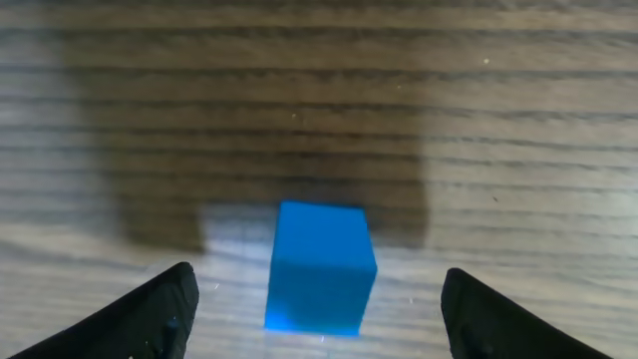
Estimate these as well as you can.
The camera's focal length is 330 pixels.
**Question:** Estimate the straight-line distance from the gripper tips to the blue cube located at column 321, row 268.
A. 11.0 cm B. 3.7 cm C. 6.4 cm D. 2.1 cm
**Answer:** D

